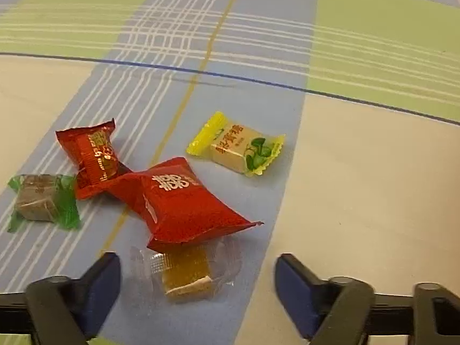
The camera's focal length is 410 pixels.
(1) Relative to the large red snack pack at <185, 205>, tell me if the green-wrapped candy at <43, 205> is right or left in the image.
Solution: Left.
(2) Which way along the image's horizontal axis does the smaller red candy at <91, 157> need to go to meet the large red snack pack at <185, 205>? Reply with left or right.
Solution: Right.
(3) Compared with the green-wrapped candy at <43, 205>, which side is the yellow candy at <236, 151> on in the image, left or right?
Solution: Right.
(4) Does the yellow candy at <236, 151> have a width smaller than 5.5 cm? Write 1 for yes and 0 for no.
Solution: 1
